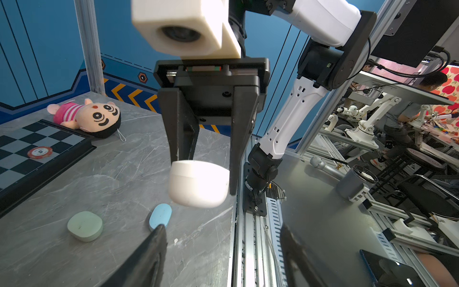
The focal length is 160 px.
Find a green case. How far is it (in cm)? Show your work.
Pixel: (85, 225)
Edges: (74, 214), (97, 237)
Size in the image = √((97 − 74)² + (237 − 214)²) = 33 px
True size ≈ 6.2 cm
Distance from the camera = focal length × true size / size in the image = 160 × 6.2 / 33 = 30.1 cm
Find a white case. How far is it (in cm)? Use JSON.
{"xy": [198, 184], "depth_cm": 9.7}
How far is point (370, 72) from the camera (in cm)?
69.0
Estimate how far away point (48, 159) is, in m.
0.376
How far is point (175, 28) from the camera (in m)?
0.073
